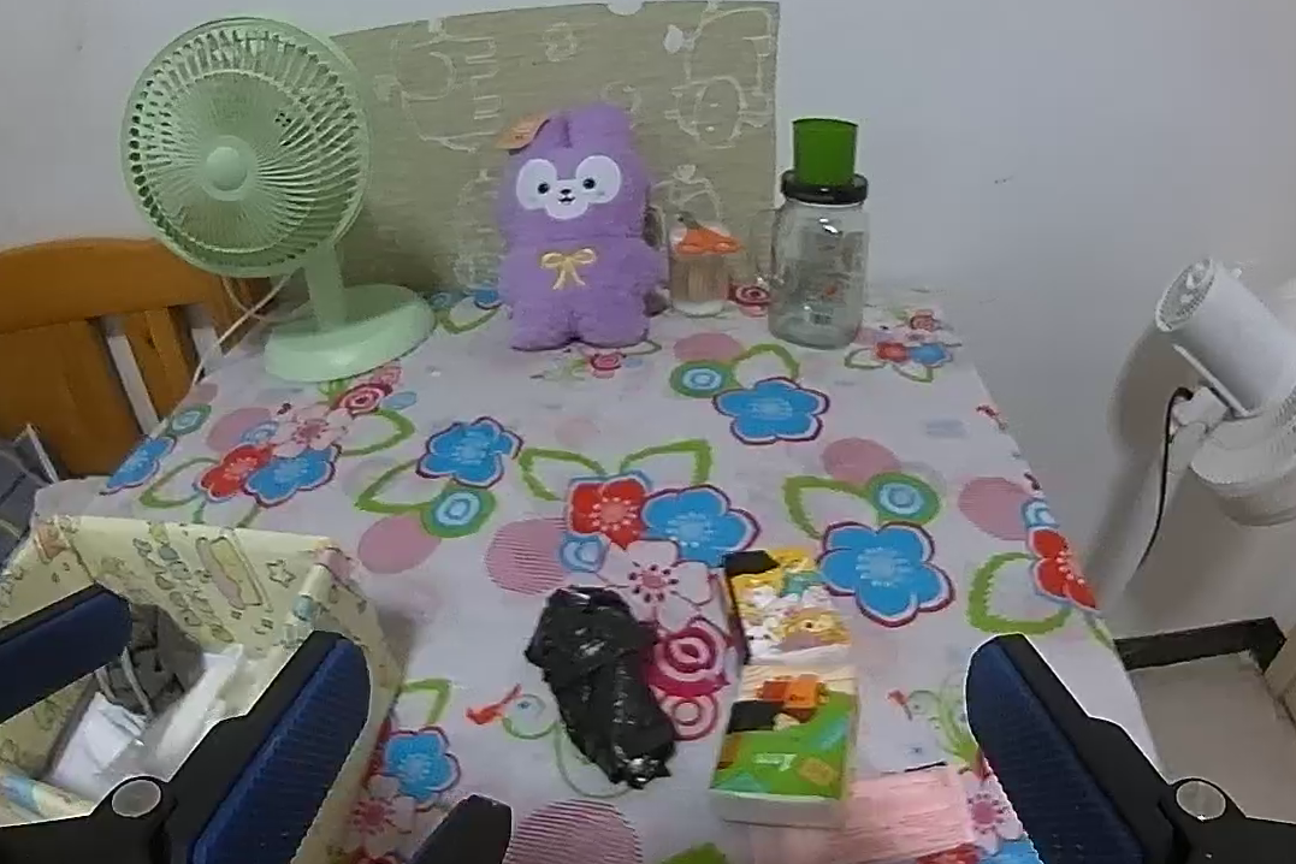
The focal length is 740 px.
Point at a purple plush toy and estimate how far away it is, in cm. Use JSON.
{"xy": [581, 271], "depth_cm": 59.8}
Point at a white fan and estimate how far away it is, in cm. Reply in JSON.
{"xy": [1262, 402], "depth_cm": 56.0}
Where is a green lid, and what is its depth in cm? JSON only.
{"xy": [822, 141], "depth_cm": 53.2}
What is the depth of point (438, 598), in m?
0.392
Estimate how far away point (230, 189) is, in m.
0.459
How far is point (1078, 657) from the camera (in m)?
0.335
